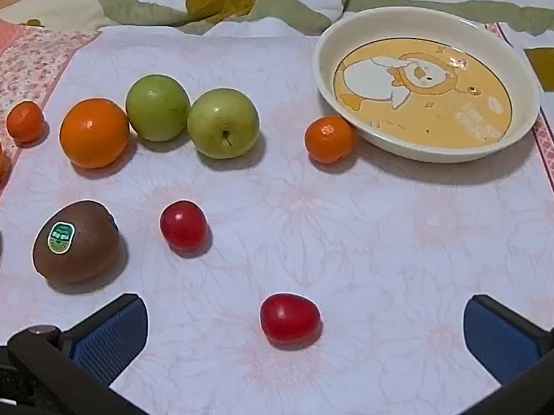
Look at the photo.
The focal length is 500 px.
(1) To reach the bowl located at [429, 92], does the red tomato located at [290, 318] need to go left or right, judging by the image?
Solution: right
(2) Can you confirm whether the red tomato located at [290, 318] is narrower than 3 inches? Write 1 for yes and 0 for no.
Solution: 1
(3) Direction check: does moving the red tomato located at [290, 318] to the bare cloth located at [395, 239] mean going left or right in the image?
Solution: right
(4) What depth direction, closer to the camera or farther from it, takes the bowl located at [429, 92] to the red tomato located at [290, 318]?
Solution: closer
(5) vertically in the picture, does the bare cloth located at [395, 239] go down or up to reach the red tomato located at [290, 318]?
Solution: down
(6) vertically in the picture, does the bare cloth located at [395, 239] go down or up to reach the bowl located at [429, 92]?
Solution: up
